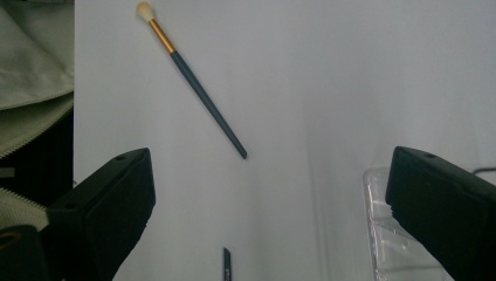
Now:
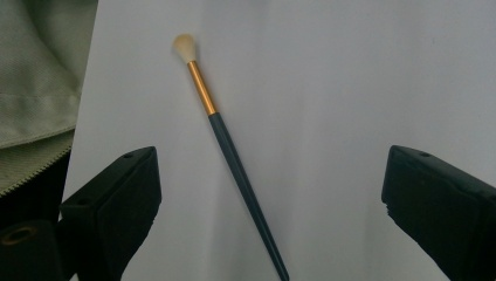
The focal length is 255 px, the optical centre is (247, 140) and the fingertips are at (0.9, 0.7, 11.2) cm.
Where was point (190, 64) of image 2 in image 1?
[150, 22]
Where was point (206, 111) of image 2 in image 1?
[168, 51]
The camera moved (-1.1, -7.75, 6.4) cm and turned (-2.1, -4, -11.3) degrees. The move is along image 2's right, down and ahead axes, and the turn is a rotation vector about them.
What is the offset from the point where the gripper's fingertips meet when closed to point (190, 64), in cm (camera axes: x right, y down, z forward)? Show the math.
Match in image 1: (150, 22)
Lens distortion: small
Corrected for the turn = (150, 22) rotated by (2.1, 4, 11.3) degrees = (194, -2)
Shift in y = -2 - 64 = -66 px
Pixels from centre = -2 - 140 = -142 px
Depth = (focal length · move down - pixels from centre · move ahead) / shift = (255 · (-7.75) - (-142) · 6.4) / (-66) = (-1976.25 - (-908.8)) / (-66) = -1067.45 / (-66) = 16.2 cm
Right of the camera = (x - centre x) · depth / focal length = (190 - 247) · 16.2 / 255 = -3.6 cm
Down from the camera = (y - centre y) · depth / focal length = (64 - 140) · 16.2 / 255 = -4.8 cm
Offset = (right, down, depth) - fingertips = (-3.6, -4.8, 16.2) - (0.9, 0.7, 11.2) = (-4.5, -5.5, 5.0) cm
Is that point where the fingertips would close? no
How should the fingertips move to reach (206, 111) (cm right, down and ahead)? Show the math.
Match in image 1: (168, 51)
Lens distortion: small
Corrected for the turn = (168, 51) rotated by (2.1, 4, 11.3) degrees = (206, 30)
Shift in y = 30 - 111 = -81 px
Pixels from centre = 30 - 140 = -110 px
Depth = (focal length · move down - pixels from centre · move ahead) / shift = (255 · (-7.75) - (-110) · 6.4) / (-81) = (-1976.25 - (-704)) / (-81) = -1272.25 / (-81) = 15.7 cm
Right of the camera = (x - centre x) · depth / focal length = (206 - 247) · 15.7 / 255 = -2.5 cm
Down from the camera = (y - centre y) · depth / focal length = (111 - 140) · 15.7 / 255 = -1.8 cm
Offset = (right, down, depth) - fingertips = (-2.5, -1.8, 15.7) - (0.9, 0.7, 11.2) = (-3.4, -2.5, 4.5) cm
Is that point where the fingertips would close? no
